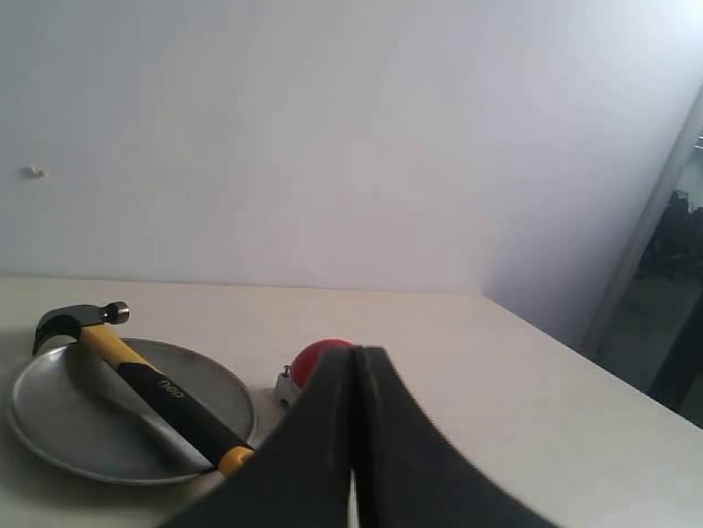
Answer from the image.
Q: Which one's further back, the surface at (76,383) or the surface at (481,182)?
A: The surface at (481,182)
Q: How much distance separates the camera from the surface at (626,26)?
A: 1082 mm
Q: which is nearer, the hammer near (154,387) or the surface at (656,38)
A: The hammer near (154,387)
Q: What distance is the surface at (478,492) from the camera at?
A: 68 mm
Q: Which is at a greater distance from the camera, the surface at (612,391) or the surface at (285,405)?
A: The surface at (612,391)
